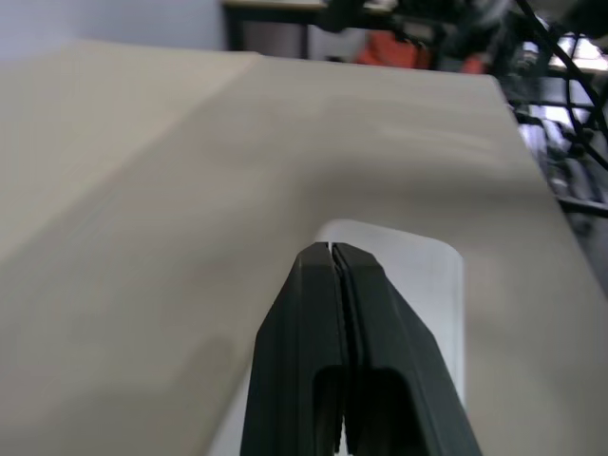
Prompt: Not the pixel distance, the real one: how far is the spot at <111, 228> from the spot at <464, 378>?
Response: approx. 23.5cm

Prompt: Measured from the camera, is the spot at <464, 378> farther than the spot at <335, 297>? (yes/no)
Response: yes

Prompt: How far apart, point to point, are the spot at <36, 227> and the spot at <335, 297>?
Response: approx. 26.6cm

Prompt: Between the spot at <61, 210> and the spot at <592, 288>, which is further from where the shot was taken?
Response: the spot at <61, 210>

Prompt: How far apart, point to point, are the spot at <383, 243> and the spot at <592, 288>?
Response: approx. 13.5cm

Prompt: What's the distance to the spot at <111, 228> from the camera position?
Response: approx. 25.7cm

Prompt: Does the spot at <383, 243> sit beyond the 50cm mark from the camera? (yes/no)
Response: no

Prompt: For this image, determine the depth of the spot at <36, 227>.
Response: approx. 25.5cm

